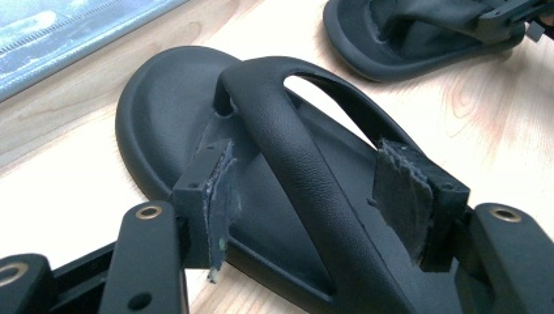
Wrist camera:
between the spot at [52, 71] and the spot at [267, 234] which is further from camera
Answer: spot at [52, 71]
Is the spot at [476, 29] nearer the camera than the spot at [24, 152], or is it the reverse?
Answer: spot at [24, 152]
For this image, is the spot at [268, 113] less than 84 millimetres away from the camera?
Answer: no
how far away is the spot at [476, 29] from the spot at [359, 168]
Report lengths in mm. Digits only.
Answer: 173
